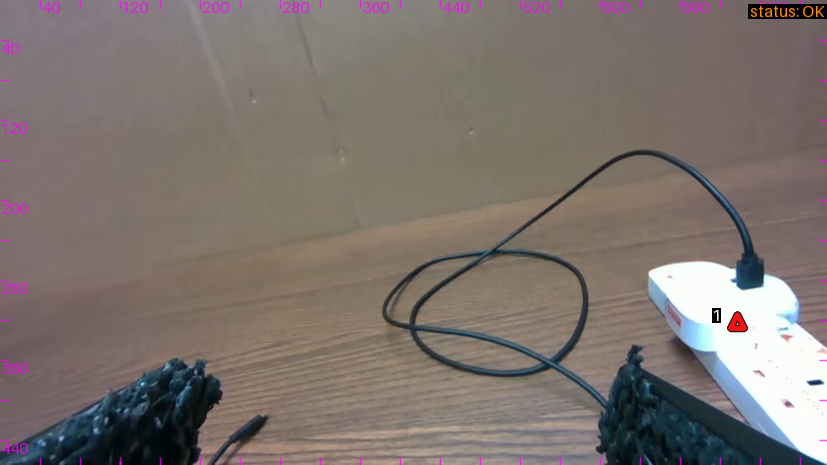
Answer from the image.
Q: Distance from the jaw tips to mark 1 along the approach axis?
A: Roughly 14 centimeters.
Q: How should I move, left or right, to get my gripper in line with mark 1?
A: Mark 1? right.
